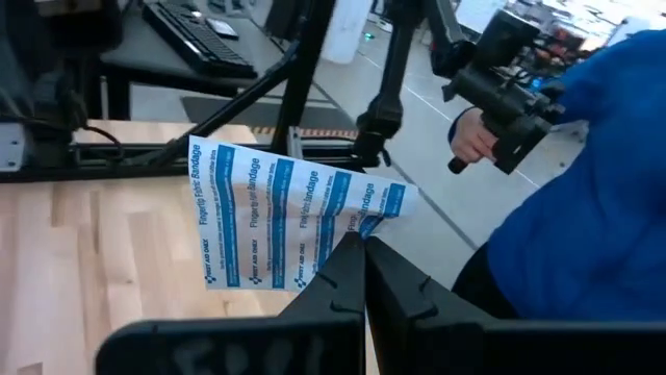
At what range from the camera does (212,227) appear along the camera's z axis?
4.20 inches

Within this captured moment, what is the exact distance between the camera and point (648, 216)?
0.50 metres

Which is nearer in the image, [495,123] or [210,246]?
[210,246]

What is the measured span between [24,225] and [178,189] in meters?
0.20

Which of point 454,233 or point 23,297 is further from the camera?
point 454,233

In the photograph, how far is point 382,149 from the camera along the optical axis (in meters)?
0.82

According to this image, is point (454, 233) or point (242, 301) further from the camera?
point (454, 233)

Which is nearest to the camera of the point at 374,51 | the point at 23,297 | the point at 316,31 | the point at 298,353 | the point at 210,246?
the point at 298,353

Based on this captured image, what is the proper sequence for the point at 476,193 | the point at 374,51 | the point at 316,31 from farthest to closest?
1. the point at 374,51
2. the point at 476,193
3. the point at 316,31

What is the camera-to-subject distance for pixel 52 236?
1.384 ft

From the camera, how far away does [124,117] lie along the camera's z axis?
0.77m

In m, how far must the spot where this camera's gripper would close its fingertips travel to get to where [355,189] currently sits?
0.02

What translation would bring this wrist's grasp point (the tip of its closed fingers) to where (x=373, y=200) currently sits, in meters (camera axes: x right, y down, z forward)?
(0.001, -0.016, -0.011)

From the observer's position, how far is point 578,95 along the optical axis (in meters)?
0.60

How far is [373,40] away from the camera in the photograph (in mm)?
5301

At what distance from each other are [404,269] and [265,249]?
49mm

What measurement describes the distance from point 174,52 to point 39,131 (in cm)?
47.4

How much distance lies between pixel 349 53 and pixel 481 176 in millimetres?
2393

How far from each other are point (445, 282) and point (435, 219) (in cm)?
60.7

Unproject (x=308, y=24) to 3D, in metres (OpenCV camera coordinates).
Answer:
(-0.043, -0.262, 0.530)

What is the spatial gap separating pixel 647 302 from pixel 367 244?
2.232 ft

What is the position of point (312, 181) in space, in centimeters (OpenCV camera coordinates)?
(-0.7, -0.3, 9.9)

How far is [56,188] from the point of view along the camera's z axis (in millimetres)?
481

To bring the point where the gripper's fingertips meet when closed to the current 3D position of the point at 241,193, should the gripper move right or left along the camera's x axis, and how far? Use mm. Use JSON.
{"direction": "left", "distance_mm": 39}

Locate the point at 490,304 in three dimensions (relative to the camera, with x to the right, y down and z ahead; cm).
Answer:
(34.2, 25.2, 74.1)

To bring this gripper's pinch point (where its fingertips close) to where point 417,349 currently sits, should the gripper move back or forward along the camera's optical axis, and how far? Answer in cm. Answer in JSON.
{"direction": "back", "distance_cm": 5.2}

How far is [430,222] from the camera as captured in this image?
94.26 inches
